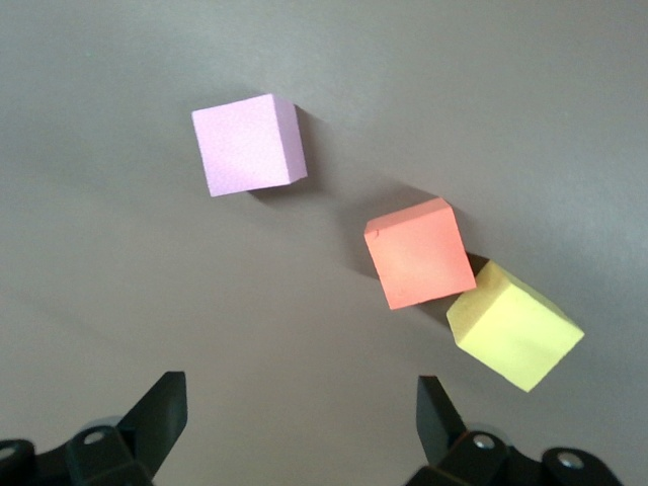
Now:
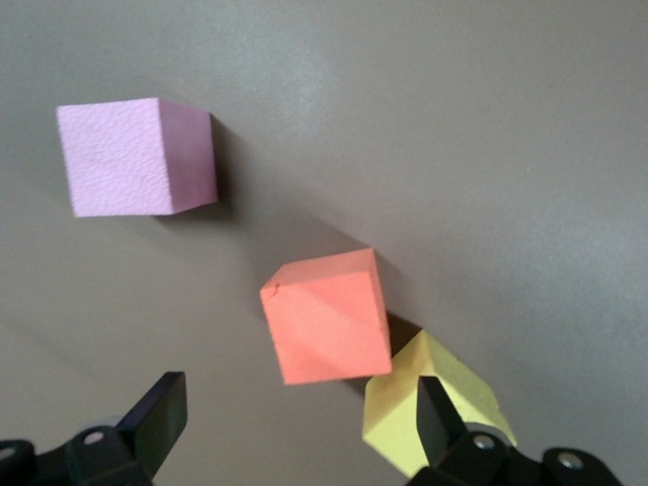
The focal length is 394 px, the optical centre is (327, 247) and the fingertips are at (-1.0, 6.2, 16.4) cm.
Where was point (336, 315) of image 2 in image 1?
[427, 247]
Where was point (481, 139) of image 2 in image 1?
[523, 94]
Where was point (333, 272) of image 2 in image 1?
[420, 215]
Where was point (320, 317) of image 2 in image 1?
[414, 250]
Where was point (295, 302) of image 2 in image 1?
[392, 242]
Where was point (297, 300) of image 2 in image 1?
[393, 240]
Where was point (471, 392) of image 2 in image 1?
[540, 301]
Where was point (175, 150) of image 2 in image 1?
[284, 133]
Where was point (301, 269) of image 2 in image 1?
[389, 219]
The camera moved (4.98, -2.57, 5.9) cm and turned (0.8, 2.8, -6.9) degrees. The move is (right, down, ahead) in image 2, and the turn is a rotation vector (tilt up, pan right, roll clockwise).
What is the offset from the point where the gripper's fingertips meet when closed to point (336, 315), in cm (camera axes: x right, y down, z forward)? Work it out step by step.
In image 1: (427, 247)
Lens distortion: small
Corrected for the turn = (427, 247) rotated by (-0.8, -2.8, 6.9) degrees = (406, 263)
Shift in x = 406 - 336 = 70 px
Pixels from centre = 406 - 327 = 79 px
Depth = (focal length * move right - pixels from centre * move ahead) / shift = (394 * 4.98 - 79 * 5.9) / 70 = (1962.12 - 466.1) / 70 = 1496.02 / 70 = 21.4 cm
Right of the camera = (x - centre x) * depth / focal length = (336 - 327) * 21.4 / 394 = 0.5 cm
Down from the camera = (y - centre y) * depth / focal length = (315 - 247) * 21.4 / 394 = 3.7 cm
From the fingertips = (right, down, depth) - fingertips = (0.5, 3.7, 21.4) - (-1.0, 6.2, 16.4) = (1.5, -2.5, 5.0) cm
Would the fingertips close on that exact spot? no
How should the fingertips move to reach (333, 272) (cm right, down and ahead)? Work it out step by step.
In image 1: (420, 215)
Lens distortion: small
Corrected for the turn = (420, 215) rotated by (-0.8, -2.8, 6.9) degrees = (403, 231)
Shift in x = 403 - 333 = 70 px
Pixels from centre = 403 - 327 = 76 px
Depth = (focal length * move right - pixels from centre * move ahead) / shift = (394 * 4.98 - 76 * 5.9) / 70 = (1962.12 - 448.4) / 70 = 1513.72 / 70 = 21.6 cm
Right of the camera = (x - centre x) * depth / focal length = (333 - 327) * 21.6 / 394 = 0.3 cm
Down from the camera = (y - centre y) * depth / focal length = (272 - 247) * 21.6 / 394 = 1.4 cm
From the fingertips = (right, down, depth) - fingertips = (0.3, 1.4, 21.6) - (-1.0, 6.2, 16.4) = (1.3, -4.8, 5.2) cm
Would the fingertips close on that exact spot? no
